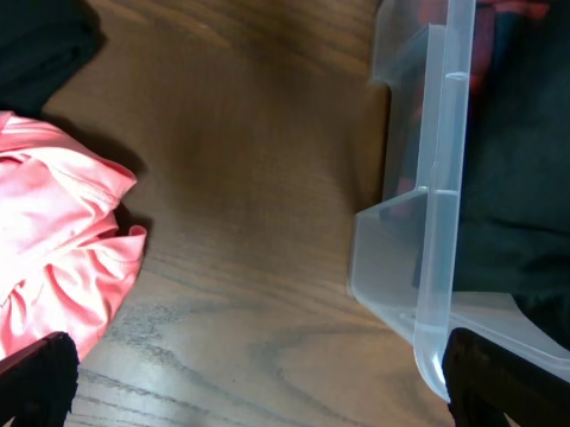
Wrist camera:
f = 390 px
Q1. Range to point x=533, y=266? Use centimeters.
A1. It's 23.3 centimeters away.

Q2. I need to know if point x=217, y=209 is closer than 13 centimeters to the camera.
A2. no

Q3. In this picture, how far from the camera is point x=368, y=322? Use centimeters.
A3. About 29.8 centimeters.

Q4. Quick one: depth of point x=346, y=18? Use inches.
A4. The depth is 12.1 inches.

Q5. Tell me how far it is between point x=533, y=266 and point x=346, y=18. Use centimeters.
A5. Around 22.0 centimeters.

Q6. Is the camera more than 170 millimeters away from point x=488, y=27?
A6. yes

